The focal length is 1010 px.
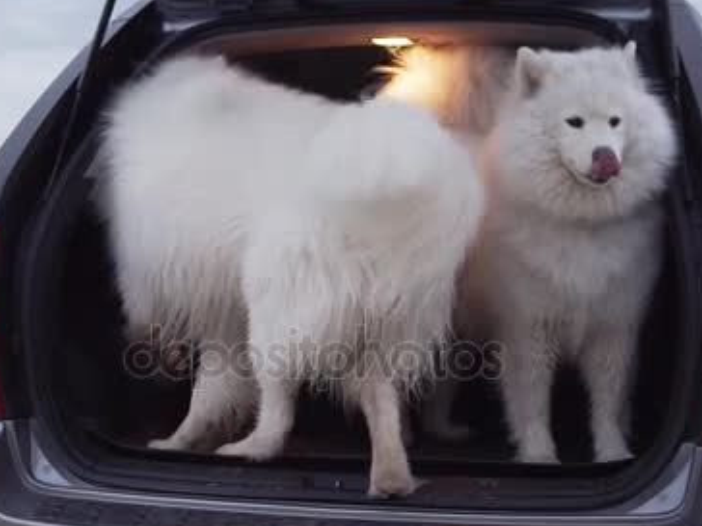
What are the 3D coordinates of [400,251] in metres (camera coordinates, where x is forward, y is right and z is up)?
(1.98, 0.10, 0.02)

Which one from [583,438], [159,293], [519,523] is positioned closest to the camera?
[519,523]

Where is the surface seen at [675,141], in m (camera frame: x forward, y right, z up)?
(2.29, 0.73, 0.27)

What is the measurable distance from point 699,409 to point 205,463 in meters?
0.98

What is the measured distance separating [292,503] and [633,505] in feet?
1.99

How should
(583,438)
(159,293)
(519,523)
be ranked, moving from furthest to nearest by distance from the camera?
1. (583,438)
2. (159,293)
3. (519,523)

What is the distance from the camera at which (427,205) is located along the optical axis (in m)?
1.93

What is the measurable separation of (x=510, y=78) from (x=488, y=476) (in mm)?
1099

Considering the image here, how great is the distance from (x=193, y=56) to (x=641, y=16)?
1.17m

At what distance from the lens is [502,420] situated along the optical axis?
3010 mm

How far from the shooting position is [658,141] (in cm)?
232

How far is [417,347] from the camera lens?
2.12 meters

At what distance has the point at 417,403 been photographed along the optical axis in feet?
9.42

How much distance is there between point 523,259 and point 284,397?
0.67 m

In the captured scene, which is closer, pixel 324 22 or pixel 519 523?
pixel 519 523

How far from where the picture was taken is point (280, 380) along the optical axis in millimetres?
2183

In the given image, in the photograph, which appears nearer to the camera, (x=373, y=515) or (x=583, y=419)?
(x=373, y=515)

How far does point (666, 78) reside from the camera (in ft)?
8.25

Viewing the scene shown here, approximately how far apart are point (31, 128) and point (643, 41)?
1.54 m

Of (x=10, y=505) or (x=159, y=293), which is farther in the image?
(x=159, y=293)

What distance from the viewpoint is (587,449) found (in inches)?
107

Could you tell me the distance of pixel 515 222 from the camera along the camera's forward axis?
2.42 metres

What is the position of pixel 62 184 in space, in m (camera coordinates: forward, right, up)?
(2.17, -0.63, 0.17)
